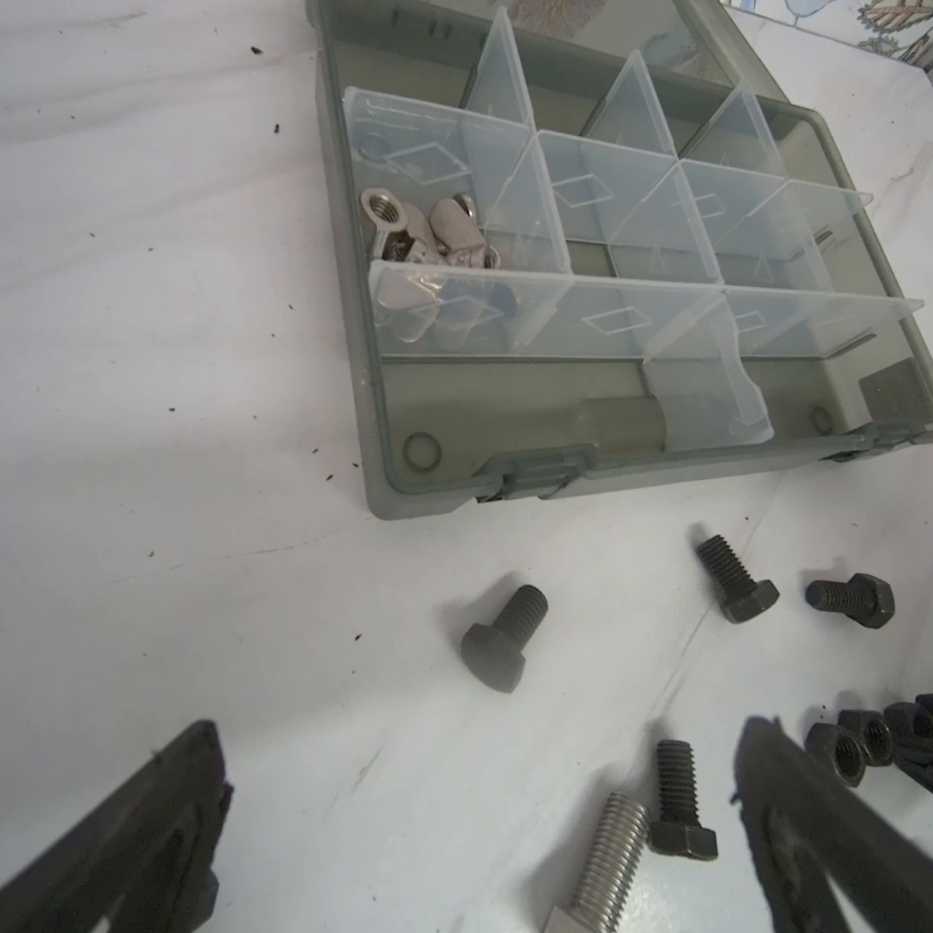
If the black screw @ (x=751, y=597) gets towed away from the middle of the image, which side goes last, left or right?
Left
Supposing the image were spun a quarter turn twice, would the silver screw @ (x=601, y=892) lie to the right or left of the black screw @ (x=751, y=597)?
Right
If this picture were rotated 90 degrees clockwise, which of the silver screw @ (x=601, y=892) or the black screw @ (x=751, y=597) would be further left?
The silver screw
